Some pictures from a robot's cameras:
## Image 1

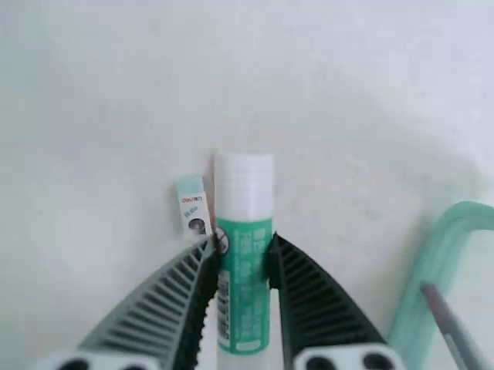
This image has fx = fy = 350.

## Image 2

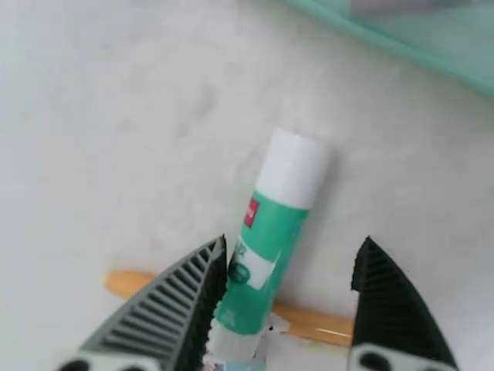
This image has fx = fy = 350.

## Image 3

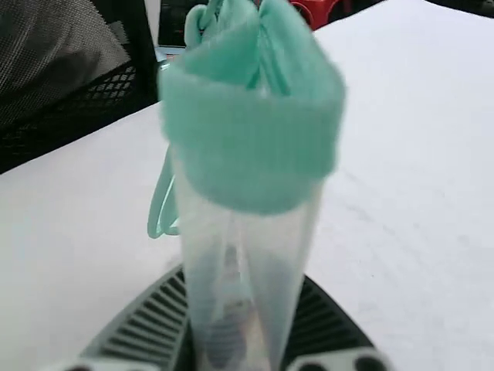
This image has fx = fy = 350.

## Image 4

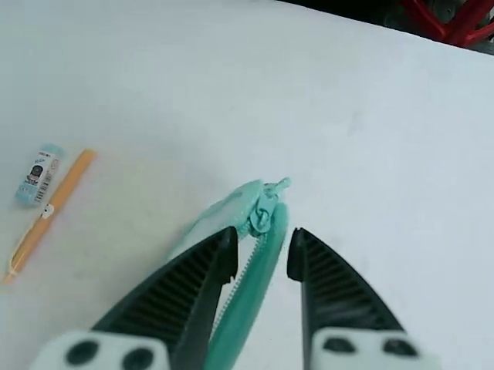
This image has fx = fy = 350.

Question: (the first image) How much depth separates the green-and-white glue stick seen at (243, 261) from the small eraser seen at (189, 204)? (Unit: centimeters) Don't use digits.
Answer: eight centimetres

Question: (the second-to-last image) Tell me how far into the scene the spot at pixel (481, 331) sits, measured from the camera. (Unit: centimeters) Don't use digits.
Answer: twenty-one centimetres

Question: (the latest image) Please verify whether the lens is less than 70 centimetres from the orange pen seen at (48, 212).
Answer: yes

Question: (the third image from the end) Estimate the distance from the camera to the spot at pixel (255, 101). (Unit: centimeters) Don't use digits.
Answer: twelve centimetres

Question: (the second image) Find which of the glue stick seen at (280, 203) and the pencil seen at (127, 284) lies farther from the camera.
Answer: the pencil

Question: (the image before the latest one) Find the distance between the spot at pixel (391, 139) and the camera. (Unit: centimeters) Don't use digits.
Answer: thirty-three centimetres

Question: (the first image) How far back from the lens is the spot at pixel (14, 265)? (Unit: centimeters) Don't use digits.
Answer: twenty-three centimetres

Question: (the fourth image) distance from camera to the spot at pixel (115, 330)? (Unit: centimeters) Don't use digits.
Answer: eight centimetres

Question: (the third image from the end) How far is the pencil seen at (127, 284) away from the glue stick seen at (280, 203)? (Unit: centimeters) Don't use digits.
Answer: eight centimetres

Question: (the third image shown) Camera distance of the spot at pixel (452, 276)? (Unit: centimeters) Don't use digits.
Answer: twenty-four centimetres

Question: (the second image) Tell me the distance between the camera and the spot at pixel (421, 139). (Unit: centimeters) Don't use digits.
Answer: twelve centimetres

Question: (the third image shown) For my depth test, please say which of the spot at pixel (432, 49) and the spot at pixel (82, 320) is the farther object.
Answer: the spot at pixel (432, 49)

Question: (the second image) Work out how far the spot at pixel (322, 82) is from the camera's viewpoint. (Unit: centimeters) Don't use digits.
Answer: twelve centimetres

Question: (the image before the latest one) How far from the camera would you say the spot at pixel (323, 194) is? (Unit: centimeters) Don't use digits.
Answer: twenty-nine centimetres

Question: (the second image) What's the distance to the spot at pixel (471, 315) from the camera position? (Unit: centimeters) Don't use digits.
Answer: fourteen centimetres

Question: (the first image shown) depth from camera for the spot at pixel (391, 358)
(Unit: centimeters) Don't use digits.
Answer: seven centimetres

